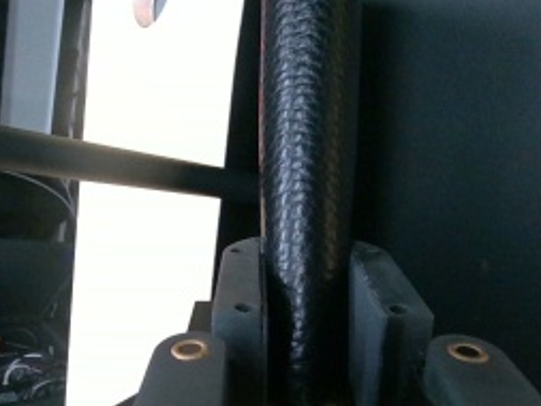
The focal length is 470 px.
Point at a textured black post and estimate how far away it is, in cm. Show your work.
Position in the image: (311, 22)
Edge pixels: (266, 251), (347, 252)
Size in pixels = √((347 − 266)² + (252 − 251)²) = 81 px
True size ≈ 1.7 cm
Distance from the camera = focal length × true size / size in pixels = 470 × 1.7 / 81 = 9.9 cm
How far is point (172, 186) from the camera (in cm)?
15.6
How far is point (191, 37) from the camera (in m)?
0.26
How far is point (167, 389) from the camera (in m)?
0.06
